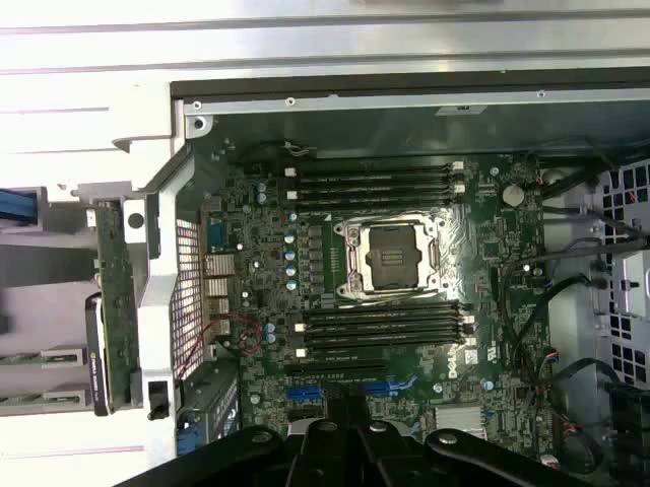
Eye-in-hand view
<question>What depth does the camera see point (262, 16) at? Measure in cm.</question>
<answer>Roughly 38.6 centimeters.</answer>
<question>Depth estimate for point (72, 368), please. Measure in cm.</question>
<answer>It's 35.9 centimeters away.</answer>
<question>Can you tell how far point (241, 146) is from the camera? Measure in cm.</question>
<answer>It's 30.4 centimeters away.</answer>
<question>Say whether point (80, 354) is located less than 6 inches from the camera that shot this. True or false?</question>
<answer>False.</answer>
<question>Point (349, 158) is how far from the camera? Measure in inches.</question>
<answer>Looks like 14.2 inches.</answer>
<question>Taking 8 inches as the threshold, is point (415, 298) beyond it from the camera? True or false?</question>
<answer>True.</answer>
